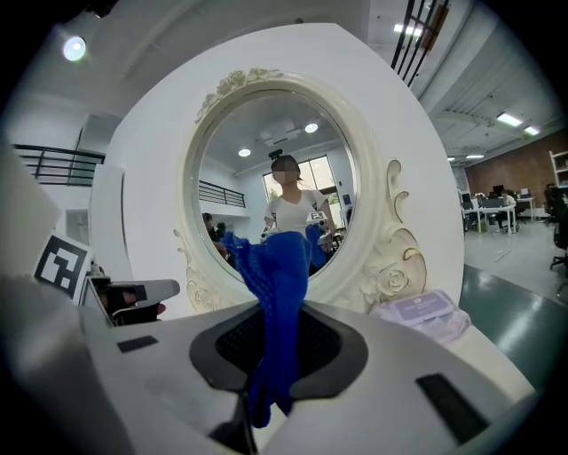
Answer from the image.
nearer item, the point at (388, 221) vs the blue cloth at (278, 286): blue cloth at (278, 286)
range to the point at (276, 290) (mm): 84
depth to the point at (273, 290) (mm): 85
the point at (195, 214) camera range (mm): 364
farther from lens, the point at (406, 193) or the point at (219, 255): point at (219, 255)
